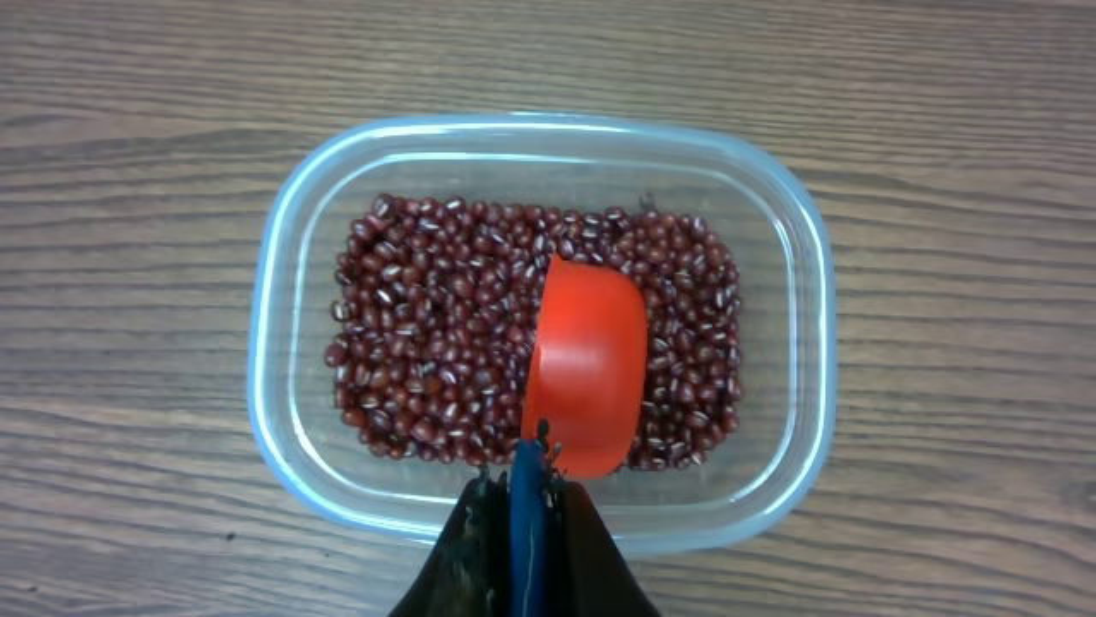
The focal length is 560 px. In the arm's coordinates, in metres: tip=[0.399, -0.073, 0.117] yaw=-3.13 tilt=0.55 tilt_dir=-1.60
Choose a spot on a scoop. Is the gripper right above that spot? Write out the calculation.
Scoop: at (584, 391)
Going straight down, the gripper lands at: (542, 510)
Offset right in the picture ≈ 0.011 m
Offset up in the picture ≈ 0.018 m
Picture right, in the arm's axes = (cos(yaw), sin(yaw)) = (cos(-3.13), sin(-3.13)) = (-1.000, -0.012)
Picture up, in the arm's axes = (-sin(yaw), cos(yaw)) = (0.012, -1.000)
Move = offset right × picture right + offset up × picture up = 0.011 × (-1.000, -0.012) + 0.018 × (0.012, -1.000) = (-0.011, -0.018) m
Target = tip + move = (0.399, -0.073) + (-0.011, -0.018) = (0.388, -0.091) m
Distance to move = √((-0.011)² + (-0.018)²) = 0.021 m
Lined up (within 0.02 m)? 0.021 ≥ 0.02, so no
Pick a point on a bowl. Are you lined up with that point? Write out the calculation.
Bowl: at (569, 161)
Going straight down, the gripper lands at: (542, 510)
Offset right in the picture ≈ 0.008 m
Offset up in the picture ≈ 0.084 m
Picture right, in the arm's axes = (cos(yaw), sin(yaw)) = (cos(-3.13), sin(-3.13)) = (-1.000, -0.012)
Picture up, in the arm's axes = (-sin(yaw), cos(yaw)) = (0.012, -1.000)
Move = offset right × picture right + offset up × picture up = 0.008 × (-1.000, -0.012) + 0.084 × (0.012, -1.000) = (-0.007, -0.084) m
Target = tip + move = (0.399, -0.073) + (-0.007, -0.084) = (0.392, -0.157) m
Distance to move = √((-0.007)² + (-0.084)²) = 0.084 m
Lined up (within 0.02 m)? 0.084 ≥ 0.02, so no
